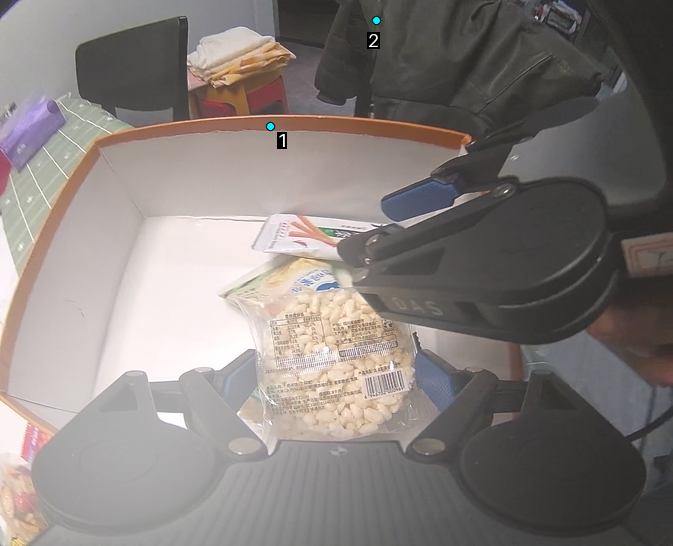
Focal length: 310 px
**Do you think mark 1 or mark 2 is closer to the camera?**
Mark 1.

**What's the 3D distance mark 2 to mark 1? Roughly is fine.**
43 centimeters.

